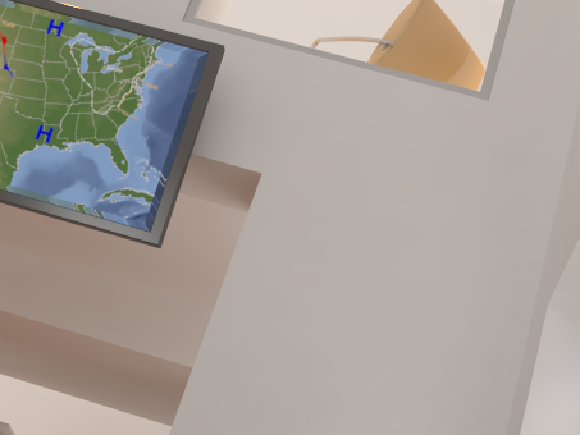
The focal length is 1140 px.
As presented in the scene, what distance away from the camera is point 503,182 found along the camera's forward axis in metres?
4.45

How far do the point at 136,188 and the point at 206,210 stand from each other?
4.88 ft

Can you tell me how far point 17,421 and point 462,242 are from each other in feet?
23.5

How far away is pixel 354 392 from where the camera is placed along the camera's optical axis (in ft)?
13.2

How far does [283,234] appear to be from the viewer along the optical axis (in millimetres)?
4304

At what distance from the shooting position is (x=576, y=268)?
372 cm

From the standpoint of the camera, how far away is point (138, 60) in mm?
4370

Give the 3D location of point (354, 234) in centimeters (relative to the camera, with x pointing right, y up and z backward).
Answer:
(24, -7, -432)

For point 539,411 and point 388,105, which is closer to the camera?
point 539,411

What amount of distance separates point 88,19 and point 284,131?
877mm

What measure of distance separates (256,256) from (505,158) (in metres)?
1.07

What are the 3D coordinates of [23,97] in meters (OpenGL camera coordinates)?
(-1.02, 0.46, -4.35)

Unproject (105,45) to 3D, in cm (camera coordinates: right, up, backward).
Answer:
(-71, 66, -439)

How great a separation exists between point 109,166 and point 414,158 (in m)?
1.19

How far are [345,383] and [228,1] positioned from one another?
1764mm

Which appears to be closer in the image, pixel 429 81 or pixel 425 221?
pixel 425 221

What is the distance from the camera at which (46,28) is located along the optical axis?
441cm

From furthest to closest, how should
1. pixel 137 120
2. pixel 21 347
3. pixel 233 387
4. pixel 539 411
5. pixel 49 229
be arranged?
pixel 21 347
pixel 49 229
pixel 137 120
pixel 233 387
pixel 539 411

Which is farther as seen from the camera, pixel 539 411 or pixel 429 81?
pixel 429 81

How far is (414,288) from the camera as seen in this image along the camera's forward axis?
4221 mm

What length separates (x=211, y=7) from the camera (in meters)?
4.82

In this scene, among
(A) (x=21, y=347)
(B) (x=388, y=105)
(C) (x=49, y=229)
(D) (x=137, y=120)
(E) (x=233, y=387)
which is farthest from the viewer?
(A) (x=21, y=347)

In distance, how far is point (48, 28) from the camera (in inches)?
174
